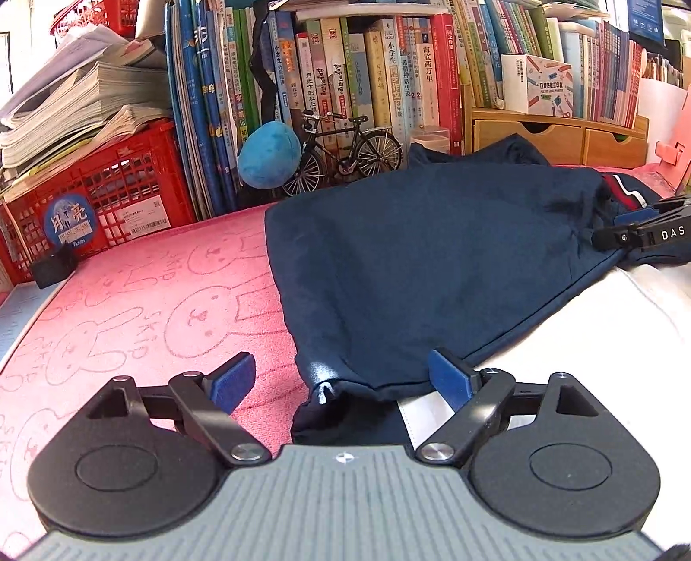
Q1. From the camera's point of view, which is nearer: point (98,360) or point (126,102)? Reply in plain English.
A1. Out of point (98,360) and point (126,102), closest to the camera is point (98,360).

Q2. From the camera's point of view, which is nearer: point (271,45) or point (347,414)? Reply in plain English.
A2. Out of point (271,45) and point (347,414), closest to the camera is point (347,414).

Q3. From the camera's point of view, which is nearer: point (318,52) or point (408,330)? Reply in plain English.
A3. Out of point (318,52) and point (408,330), closest to the camera is point (408,330).

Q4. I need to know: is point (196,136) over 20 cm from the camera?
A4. yes

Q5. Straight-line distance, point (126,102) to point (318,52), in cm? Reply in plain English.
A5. The distance from point (126,102) to point (318,52) is 23.6 cm.

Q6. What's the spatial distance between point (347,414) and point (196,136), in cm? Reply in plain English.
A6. The actual distance between point (347,414) and point (196,136) is close to 33.3 cm.

